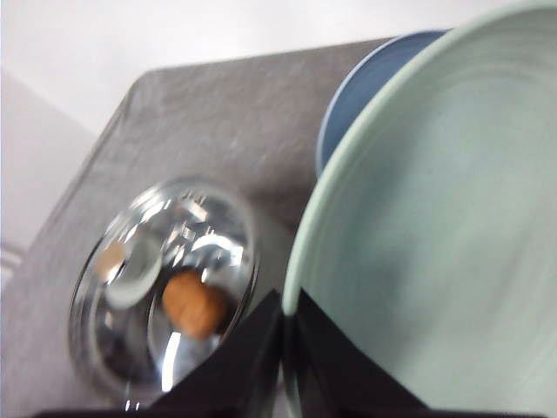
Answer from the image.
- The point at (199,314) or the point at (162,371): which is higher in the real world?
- The point at (199,314)
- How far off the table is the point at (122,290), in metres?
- 0.170 meters
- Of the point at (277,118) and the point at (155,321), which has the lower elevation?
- The point at (277,118)
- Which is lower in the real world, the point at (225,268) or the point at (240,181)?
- The point at (240,181)
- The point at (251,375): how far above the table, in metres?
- 0.342 meters
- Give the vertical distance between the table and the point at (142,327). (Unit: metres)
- 0.077 meters
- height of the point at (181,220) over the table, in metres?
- 0.121 meters
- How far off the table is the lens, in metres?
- 0.404 meters
